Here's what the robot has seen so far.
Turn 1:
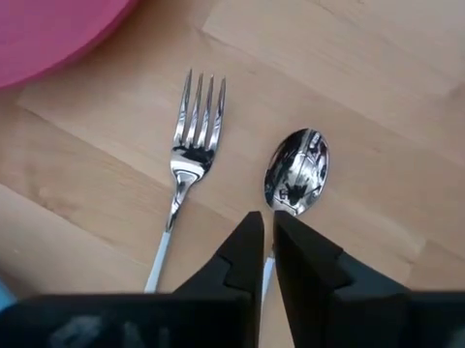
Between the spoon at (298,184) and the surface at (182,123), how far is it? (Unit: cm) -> It comes to 7.5 cm.
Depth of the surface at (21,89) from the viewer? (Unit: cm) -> 19.1 cm from the camera.
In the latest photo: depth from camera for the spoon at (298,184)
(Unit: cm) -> 16.8 cm.
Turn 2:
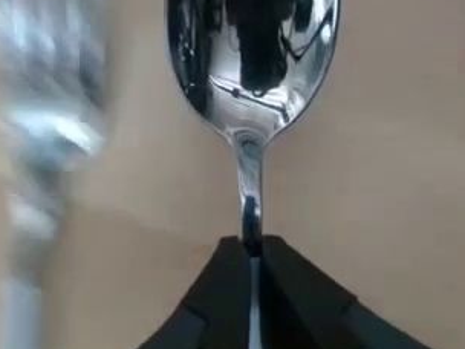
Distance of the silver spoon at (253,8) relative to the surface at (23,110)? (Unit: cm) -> I'd say 6.7 cm.
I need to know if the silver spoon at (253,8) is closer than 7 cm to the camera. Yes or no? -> No
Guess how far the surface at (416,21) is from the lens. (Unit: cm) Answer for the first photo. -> Looks like 18.4 cm.
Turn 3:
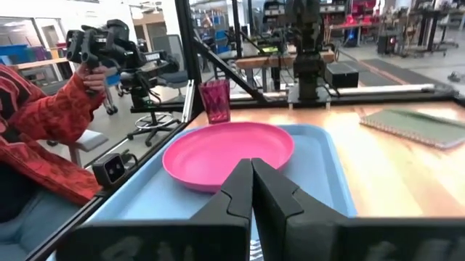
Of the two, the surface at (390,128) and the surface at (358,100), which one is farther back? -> The surface at (358,100).
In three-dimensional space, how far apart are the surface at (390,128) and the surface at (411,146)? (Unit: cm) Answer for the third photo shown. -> 7.7 cm or so.
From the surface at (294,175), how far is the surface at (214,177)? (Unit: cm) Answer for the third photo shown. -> About 13.9 cm, straight-line.
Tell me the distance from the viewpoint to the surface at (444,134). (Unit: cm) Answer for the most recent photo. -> It's 46.1 cm away.
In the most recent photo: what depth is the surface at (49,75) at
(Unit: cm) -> Estimated at 330.2 cm.
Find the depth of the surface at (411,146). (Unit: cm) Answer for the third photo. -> I'd say 44.2 cm.
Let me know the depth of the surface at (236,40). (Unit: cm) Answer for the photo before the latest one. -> Somewhere near 10.4 cm.
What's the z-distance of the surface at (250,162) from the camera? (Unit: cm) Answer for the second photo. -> The surface at (250,162) sits about 11.1 cm away.
